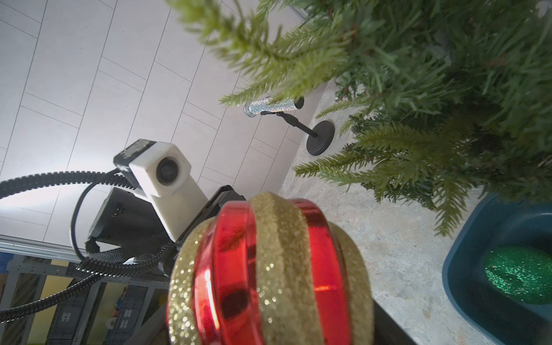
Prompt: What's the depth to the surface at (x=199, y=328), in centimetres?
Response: 6.3 cm

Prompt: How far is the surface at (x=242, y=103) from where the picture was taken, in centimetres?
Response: 13.8 cm

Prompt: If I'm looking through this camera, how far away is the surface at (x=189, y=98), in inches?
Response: 26.1 in

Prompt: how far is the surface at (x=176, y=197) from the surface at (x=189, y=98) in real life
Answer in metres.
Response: 0.584 m

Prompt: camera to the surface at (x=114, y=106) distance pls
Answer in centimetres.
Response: 60.6 cm

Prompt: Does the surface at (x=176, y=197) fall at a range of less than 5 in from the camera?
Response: no

